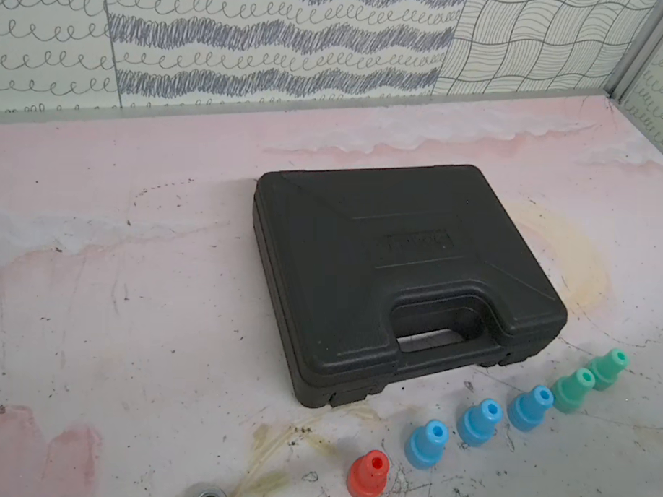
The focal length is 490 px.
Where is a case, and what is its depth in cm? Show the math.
Position in the image: (394, 252)
Edge pixels: (385, 168), (435, 372)
Size in the image = sqrt((435 - 385)^2 + (372 - 168)^2) = 210 px
Actual size ≈ 18.3 cm
Distance = focal length * actual size / size in the image = 490 * 18.3 / 210 = 42.7 cm
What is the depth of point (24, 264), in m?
0.379
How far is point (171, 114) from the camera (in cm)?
54.2
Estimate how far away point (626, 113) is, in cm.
89.1
